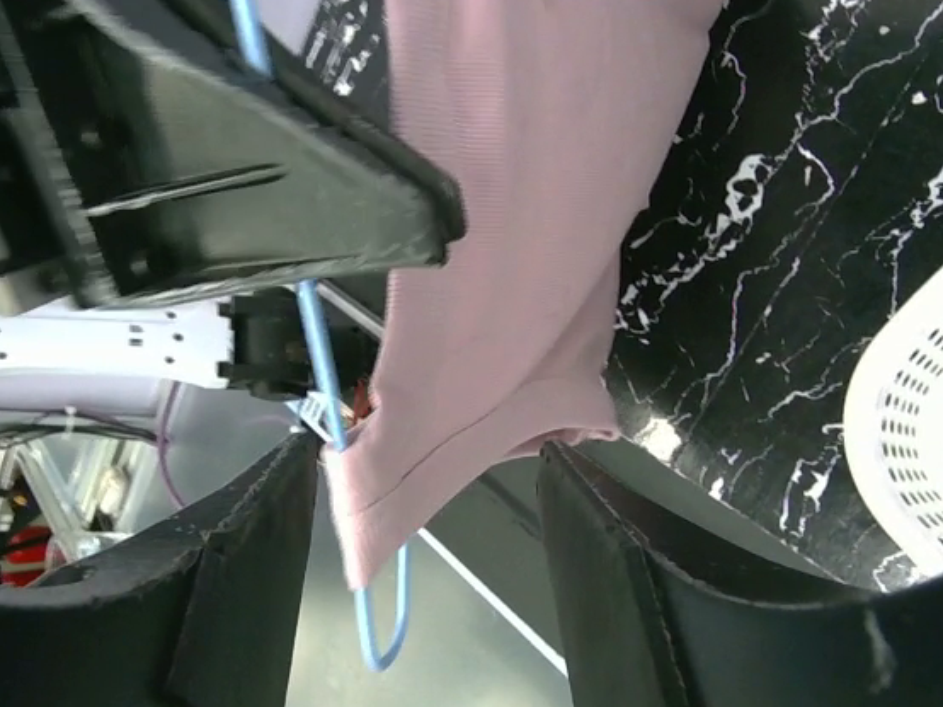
Query: How far forward is the white basket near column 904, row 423, measured from the fingertips along where the gripper points? Use metres. A rough figure will do.
Result: 0.10 m
Query: Figure out whether the white basket lies left or right of the hand.
Result: right
